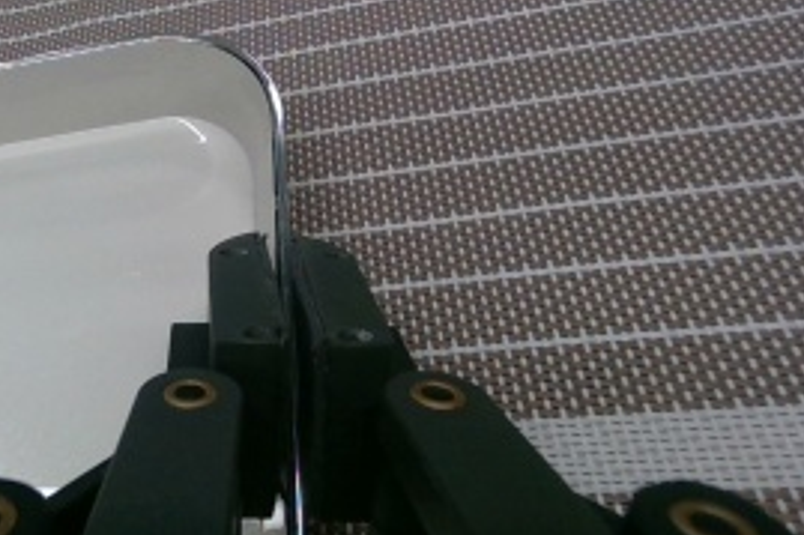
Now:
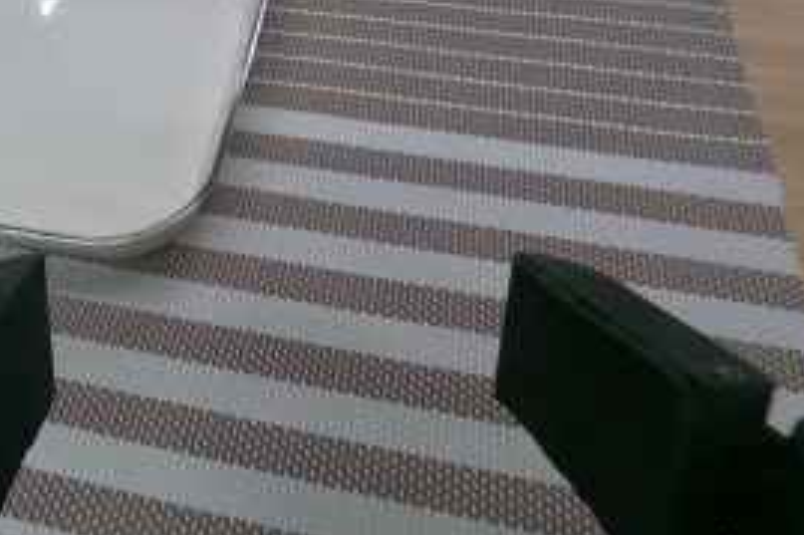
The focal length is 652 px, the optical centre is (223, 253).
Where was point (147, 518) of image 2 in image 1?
out of view
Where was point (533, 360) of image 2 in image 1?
on the gripper
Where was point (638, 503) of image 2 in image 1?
on the gripper
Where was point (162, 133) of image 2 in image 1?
hidden
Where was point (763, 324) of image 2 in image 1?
out of view
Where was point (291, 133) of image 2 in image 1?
hidden
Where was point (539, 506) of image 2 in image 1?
out of view
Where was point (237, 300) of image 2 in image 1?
out of view
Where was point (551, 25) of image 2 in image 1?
out of view
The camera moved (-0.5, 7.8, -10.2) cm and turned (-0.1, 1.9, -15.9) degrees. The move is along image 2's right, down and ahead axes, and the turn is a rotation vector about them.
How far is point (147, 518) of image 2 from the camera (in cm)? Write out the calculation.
In image 1: out of view, so can't triangulate
Estimated depth ≈ 14.5 cm
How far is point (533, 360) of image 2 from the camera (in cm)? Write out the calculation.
In image 1: it moves with the camera, so can't triangulate
Estimated depth ≈ 8.7 cm
